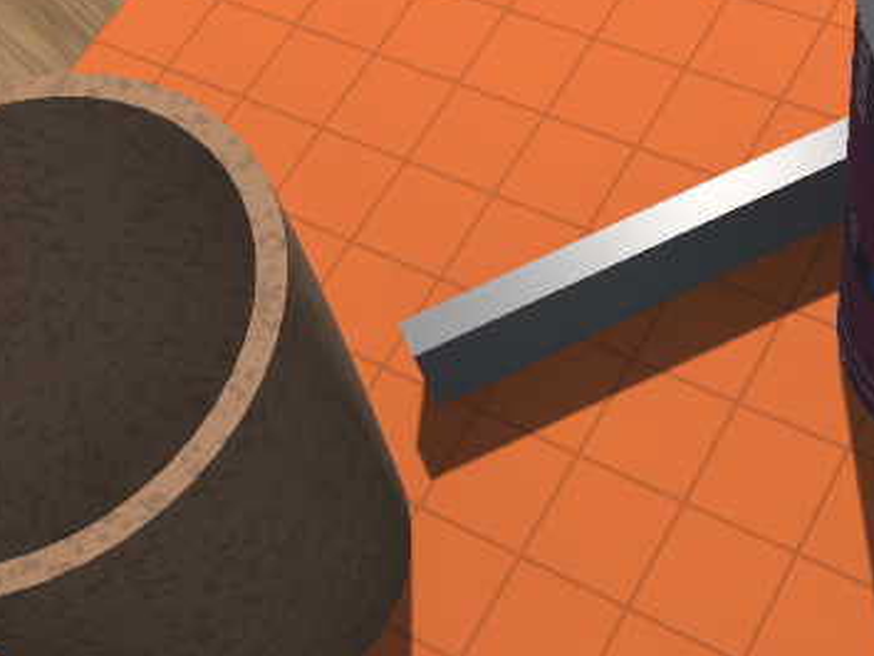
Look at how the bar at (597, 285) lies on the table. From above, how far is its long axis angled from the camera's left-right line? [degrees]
21
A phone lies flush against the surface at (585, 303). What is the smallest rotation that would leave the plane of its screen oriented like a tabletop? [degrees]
90
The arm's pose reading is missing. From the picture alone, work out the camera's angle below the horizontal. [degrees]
58
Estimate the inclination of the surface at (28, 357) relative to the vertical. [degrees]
4
